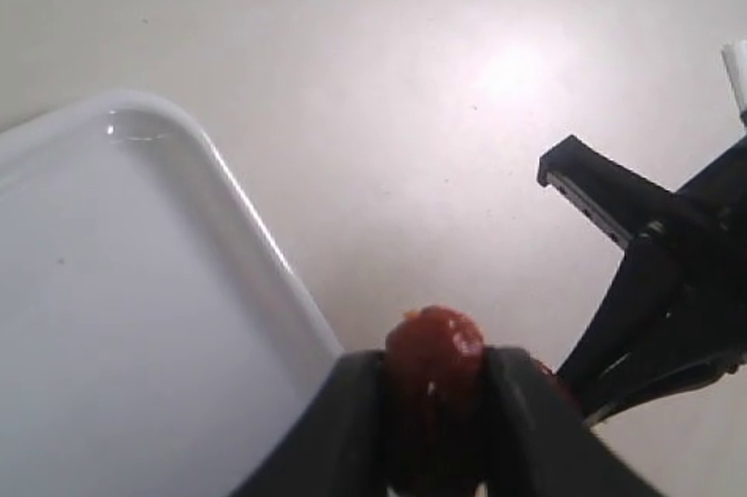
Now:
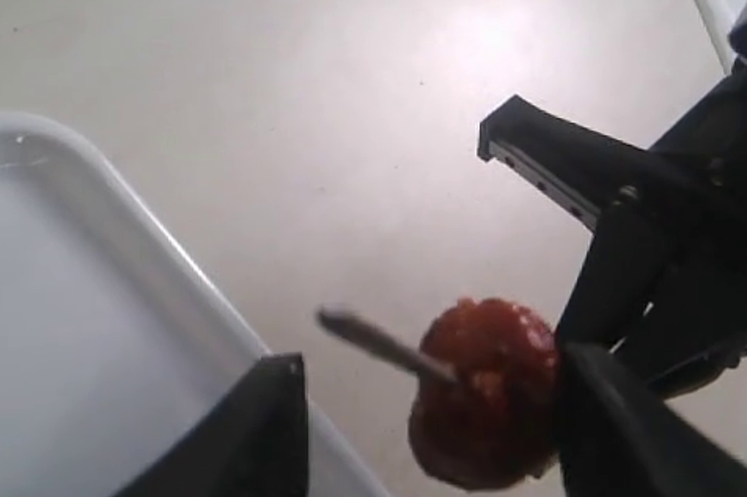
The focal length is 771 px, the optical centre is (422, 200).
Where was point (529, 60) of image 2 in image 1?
[570, 97]
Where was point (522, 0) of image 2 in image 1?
[569, 42]
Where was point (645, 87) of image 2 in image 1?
[672, 134]
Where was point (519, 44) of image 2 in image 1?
[563, 82]
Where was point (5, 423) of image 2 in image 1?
[115, 361]
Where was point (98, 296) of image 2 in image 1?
[196, 261]
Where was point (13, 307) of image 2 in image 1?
[129, 261]
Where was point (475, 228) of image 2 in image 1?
[512, 245]
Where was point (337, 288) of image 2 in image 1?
[390, 283]
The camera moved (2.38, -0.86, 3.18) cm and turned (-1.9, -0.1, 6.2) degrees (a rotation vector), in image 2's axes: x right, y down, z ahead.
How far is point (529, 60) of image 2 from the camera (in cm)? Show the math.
Same point in image 1: (570, 97)
Lens distortion: small
Corrected for the turn = (570, 97) rotated by (1.9, 0.1, -6.2) degrees = (559, 55)
Parallax in x = 559 - 529 = 30 px
Pixels from centre = 559 - 422 = 137 px
Depth = (focal length · move right - pixels from centre · move ahead) / parallax = (771 · 2.38 - 137 · 3.18) / 30 = (1834.98 - 435.66) / 30 = 1399.32 / 30 = 46.6 cm
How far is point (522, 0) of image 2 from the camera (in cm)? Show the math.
Same point in image 1: (569, 42)
Lens distortion: small
Corrected for the turn = (569, 42) rotated by (1.9, 0.1, -6.2) degrees = (552, 0)
Parallax in x = 552 - 522 = 30 px
Pixels from centre = 552 - 422 = 130 px
Depth = (focal length · move right - pixels from centre · move ahead) / parallax = (771 · 2.38 - 130 · 3.18) / 30 = (1834.98 - 413.4) / 30 = 1421.58 / 30 = 47.4 cm
